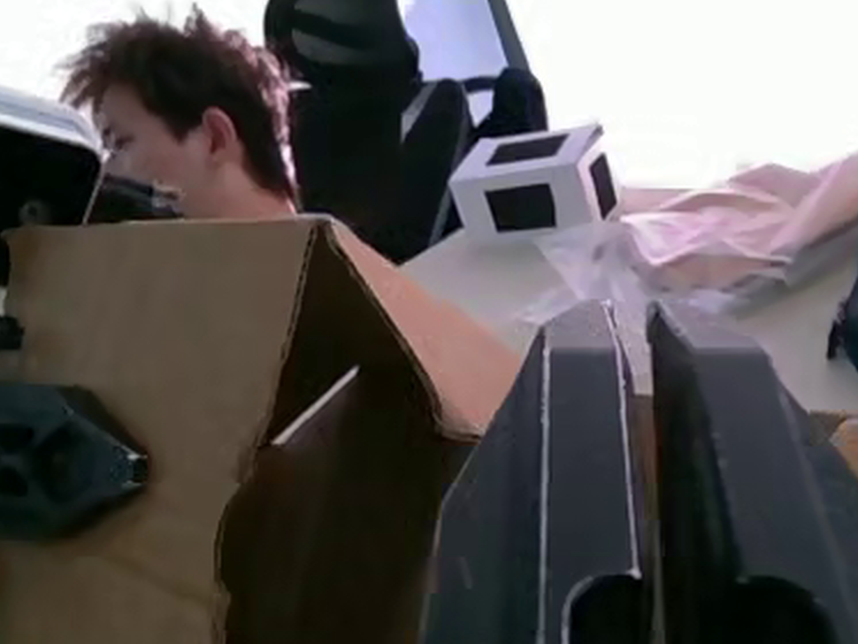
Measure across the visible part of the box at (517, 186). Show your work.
True span ≈ 13.6 cm
Edges: (454, 195), (609, 173)
Span in pixels = √((609 − 454)² + (195 − 173)²) = 157 px
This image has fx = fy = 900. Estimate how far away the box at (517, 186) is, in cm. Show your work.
Distance = focal length × true span / span in pixels = 900 × 13.6 / 157 = 78.0 cm
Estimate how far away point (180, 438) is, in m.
0.14
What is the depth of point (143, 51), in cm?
91.2
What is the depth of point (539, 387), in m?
0.08
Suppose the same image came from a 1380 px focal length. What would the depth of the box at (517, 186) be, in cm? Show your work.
Distance = focal length × true span / span in pixels = 1380 × 13.6 / 157 = 119.5 cm
